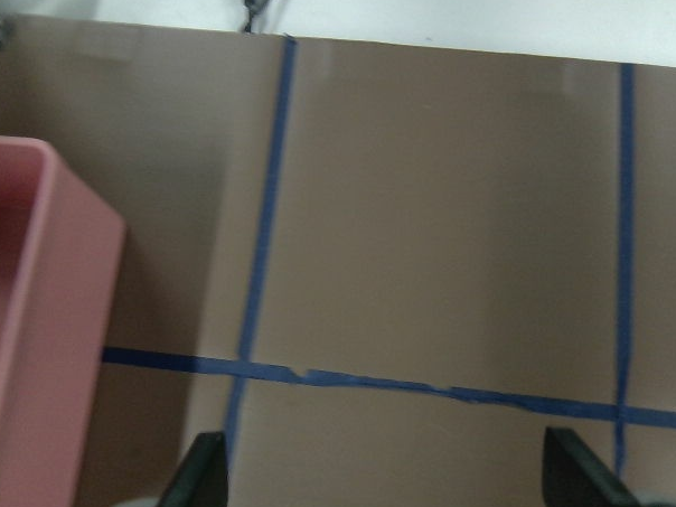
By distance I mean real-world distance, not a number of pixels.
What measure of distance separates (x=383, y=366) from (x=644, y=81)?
26.5 centimetres

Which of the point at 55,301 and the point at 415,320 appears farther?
the point at 415,320

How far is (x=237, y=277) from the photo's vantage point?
0.339 m

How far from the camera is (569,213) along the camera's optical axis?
339 millimetres

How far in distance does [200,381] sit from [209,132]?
0.167 metres

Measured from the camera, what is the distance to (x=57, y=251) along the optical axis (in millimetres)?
271

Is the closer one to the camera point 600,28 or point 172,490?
point 172,490

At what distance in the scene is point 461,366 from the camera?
1.059ft

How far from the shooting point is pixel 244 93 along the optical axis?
14.38 inches

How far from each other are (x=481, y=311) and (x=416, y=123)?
134mm

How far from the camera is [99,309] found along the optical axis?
0.325 meters

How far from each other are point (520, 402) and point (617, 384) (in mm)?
60

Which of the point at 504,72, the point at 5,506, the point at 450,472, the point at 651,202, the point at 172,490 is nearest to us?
the point at 172,490

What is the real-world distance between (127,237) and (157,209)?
27 mm

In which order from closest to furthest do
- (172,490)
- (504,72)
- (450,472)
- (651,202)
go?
1. (172,490)
2. (450,472)
3. (651,202)
4. (504,72)

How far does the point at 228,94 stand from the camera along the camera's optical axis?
36.5 cm

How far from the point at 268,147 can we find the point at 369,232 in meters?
0.092

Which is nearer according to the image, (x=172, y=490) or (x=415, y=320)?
(x=172, y=490)

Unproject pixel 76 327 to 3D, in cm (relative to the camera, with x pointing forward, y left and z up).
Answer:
(30.0, 15.0, -4.2)

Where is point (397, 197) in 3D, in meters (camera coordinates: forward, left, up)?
(0.346, -0.040, 0.037)

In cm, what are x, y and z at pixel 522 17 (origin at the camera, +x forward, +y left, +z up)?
(37.2, -13.2, 17.0)

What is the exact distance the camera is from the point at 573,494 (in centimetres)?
12.5

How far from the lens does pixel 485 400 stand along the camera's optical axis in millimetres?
318
